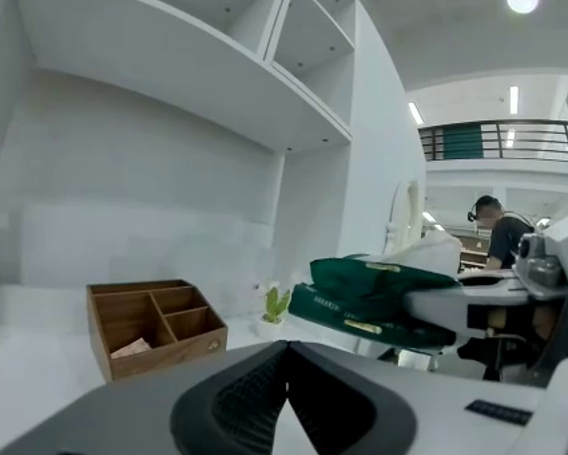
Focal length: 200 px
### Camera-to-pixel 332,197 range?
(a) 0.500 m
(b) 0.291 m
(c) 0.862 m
(a) 0.500 m

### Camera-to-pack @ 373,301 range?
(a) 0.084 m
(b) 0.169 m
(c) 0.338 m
(b) 0.169 m

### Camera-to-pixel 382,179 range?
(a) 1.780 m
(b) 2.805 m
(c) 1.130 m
(c) 1.130 m

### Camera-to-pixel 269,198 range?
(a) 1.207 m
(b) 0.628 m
(b) 0.628 m

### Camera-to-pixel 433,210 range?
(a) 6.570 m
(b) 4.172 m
(b) 4.172 m

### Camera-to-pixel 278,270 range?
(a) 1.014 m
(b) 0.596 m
(b) 0.596 m

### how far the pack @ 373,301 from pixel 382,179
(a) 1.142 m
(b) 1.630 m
(a) 1.142 m

